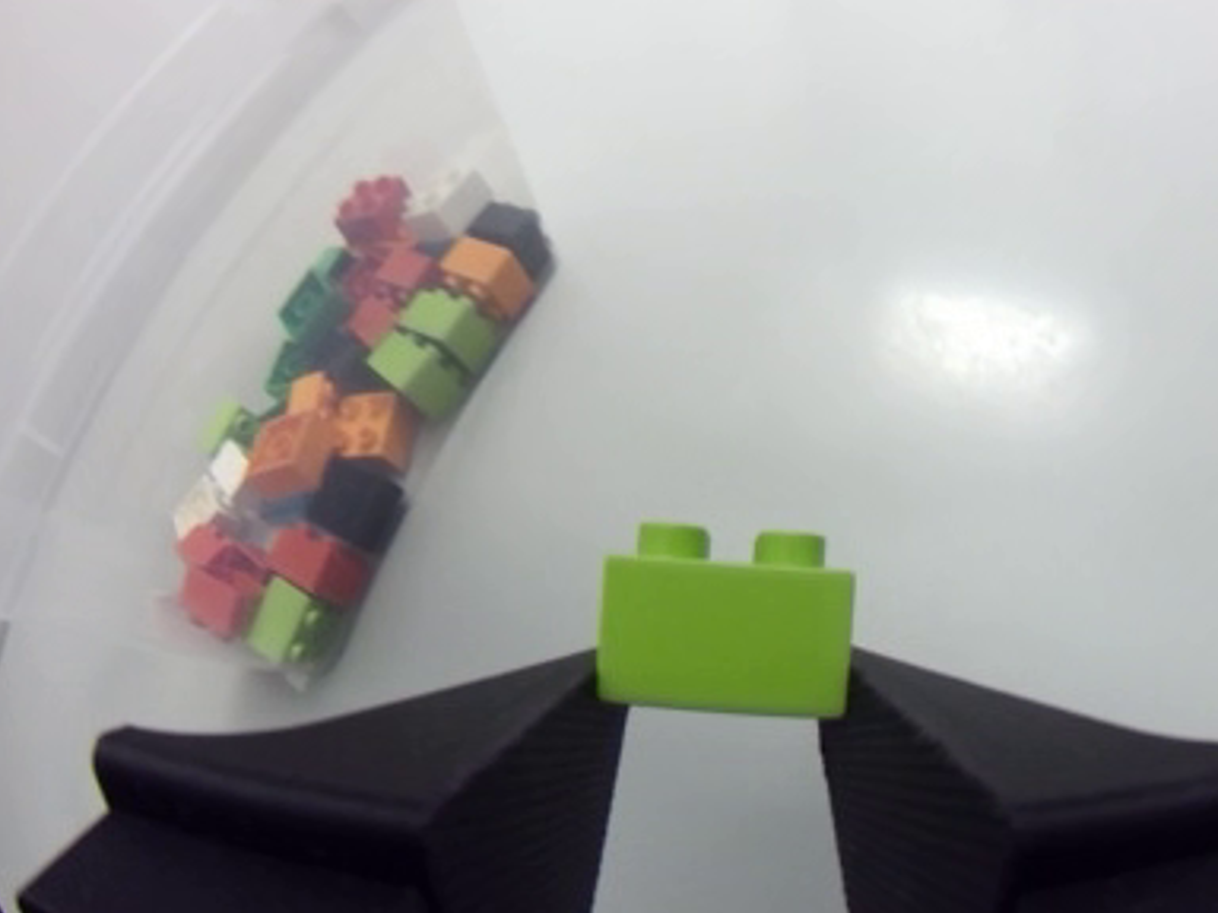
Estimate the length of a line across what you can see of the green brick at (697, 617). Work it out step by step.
True size ≈ 3.1 cm
Opposite edges: (600, 610), (850, 629)
Size in pixels = sqrt((850 - 600)^2 + (629 - 610)^2) = 251 px
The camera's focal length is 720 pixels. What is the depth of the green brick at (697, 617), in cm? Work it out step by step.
Depth = focal length * true size / size in pixels = 720 * 3.1 / 251 = 8.9 cm
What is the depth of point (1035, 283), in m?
0.264
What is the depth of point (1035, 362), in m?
0.251
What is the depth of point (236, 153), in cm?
14.7
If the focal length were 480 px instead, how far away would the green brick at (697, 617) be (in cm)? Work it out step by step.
Depth = focal length * true size / size in pixels = 480 * 3.1 / 251 = 5.9 cm
